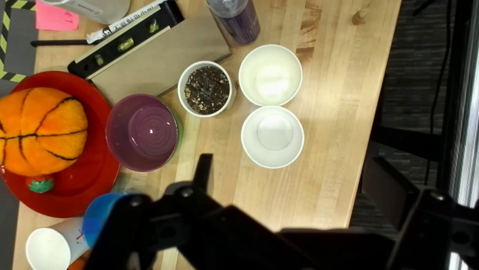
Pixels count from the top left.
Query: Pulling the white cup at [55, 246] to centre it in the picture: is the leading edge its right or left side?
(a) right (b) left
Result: a
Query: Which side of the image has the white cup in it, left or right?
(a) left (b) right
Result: a
